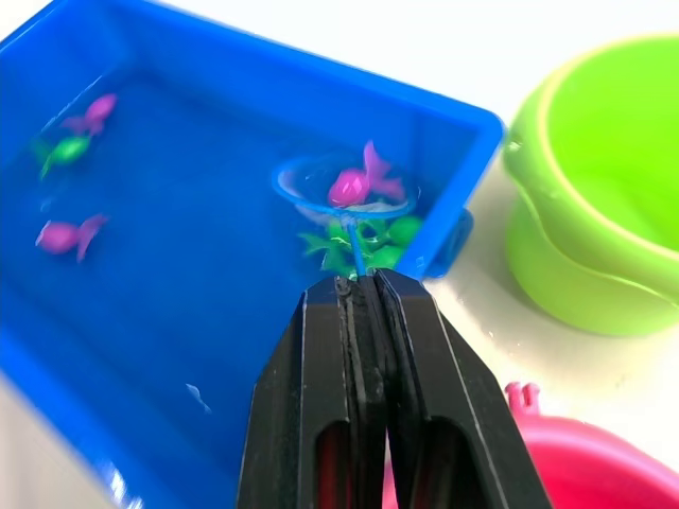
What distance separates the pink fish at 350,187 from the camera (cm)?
It's about 21.6 centimeters away.
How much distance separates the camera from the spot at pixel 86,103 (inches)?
I'd estimate 11.6 inches.
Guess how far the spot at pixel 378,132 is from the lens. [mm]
Looks like 207 millimeters.
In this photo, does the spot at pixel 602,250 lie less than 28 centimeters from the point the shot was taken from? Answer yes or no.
yes
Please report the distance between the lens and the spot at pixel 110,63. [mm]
It's 300 millimeters away.
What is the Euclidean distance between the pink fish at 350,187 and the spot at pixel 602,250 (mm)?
My estimate is 122 millimeters.
